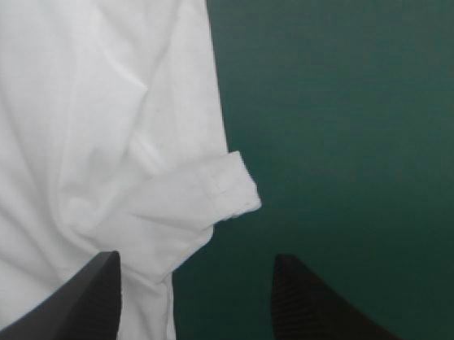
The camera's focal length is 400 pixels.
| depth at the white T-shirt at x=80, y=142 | 0.188 m |
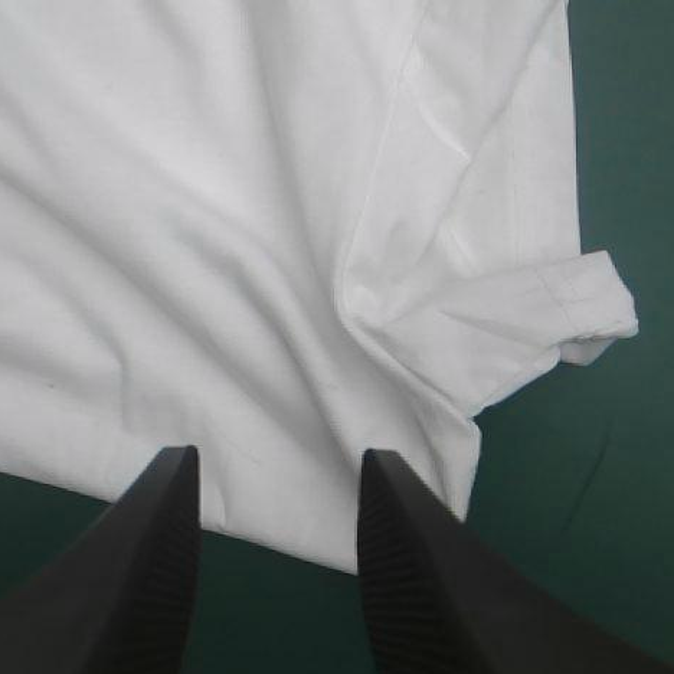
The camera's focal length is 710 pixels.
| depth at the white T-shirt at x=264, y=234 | 0.274 m |
